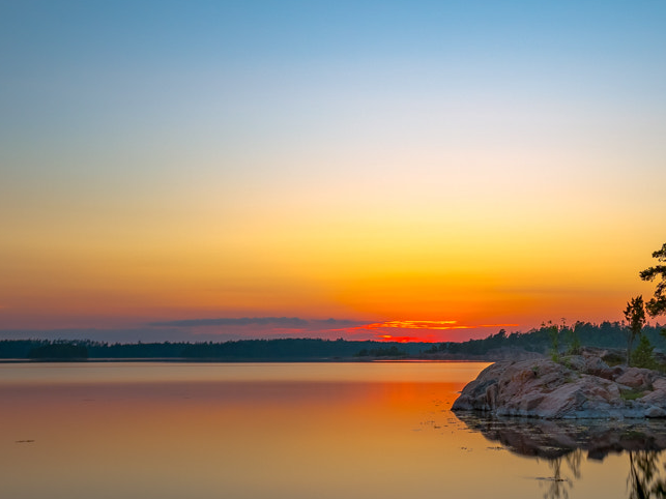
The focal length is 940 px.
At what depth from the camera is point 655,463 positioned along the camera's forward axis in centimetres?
3750

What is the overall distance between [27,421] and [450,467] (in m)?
35.8

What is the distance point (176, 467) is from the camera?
41010 mm

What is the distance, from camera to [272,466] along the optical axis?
40.9m

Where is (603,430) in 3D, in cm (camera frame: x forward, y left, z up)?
(5259, -1578, -1062)

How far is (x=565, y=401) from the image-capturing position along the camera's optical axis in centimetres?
5984

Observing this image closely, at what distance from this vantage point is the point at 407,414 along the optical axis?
6973cm

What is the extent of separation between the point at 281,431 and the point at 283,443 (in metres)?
7.08

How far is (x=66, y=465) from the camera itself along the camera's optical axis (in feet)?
139

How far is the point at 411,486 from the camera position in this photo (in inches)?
1349

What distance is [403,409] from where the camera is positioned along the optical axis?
75778 mm

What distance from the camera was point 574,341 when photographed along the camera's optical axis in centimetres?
6946

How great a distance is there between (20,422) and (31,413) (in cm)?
863

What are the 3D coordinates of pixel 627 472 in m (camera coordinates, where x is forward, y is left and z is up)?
(35.21, -11.52, -8.79)

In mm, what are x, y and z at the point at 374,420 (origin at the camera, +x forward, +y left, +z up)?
(63974, -3226, -11625)
